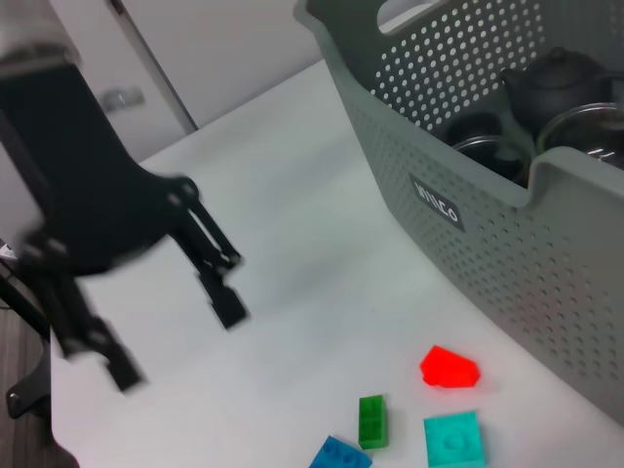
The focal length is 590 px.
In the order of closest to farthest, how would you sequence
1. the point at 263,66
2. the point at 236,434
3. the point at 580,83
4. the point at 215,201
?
the point at 236,434 → the point at 580,83 → the point at 215,201 → the point at 263,66

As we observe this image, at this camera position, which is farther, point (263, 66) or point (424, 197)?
point (263, 66)

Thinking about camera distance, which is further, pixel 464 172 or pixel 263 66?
pixel 263 66

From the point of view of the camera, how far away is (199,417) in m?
0.44

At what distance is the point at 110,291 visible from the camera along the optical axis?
23.77 inches

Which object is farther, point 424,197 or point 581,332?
point 424,197

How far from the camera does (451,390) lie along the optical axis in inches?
14.82

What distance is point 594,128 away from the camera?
457 millimetres

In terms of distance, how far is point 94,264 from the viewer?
0.30 m

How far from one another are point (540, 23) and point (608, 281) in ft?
1.24

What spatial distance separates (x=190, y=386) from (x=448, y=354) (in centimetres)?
20.8

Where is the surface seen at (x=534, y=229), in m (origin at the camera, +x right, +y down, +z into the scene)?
(0.098, -0.004, 0.268)

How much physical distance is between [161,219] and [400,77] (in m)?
0.28

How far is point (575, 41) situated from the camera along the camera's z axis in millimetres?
550

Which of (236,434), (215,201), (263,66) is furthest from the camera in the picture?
(263,66)

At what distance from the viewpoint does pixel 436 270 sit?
45.2 cm

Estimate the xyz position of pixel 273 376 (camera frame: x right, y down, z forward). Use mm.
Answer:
(-33, 104, 441)

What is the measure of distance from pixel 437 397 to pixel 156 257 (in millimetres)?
349

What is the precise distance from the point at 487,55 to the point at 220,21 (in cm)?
36.1

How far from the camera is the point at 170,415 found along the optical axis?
453 mm

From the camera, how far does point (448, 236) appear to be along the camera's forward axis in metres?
0.38

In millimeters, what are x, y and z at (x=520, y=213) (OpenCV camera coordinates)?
(91, -11, 268)

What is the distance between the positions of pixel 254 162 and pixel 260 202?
81 mm
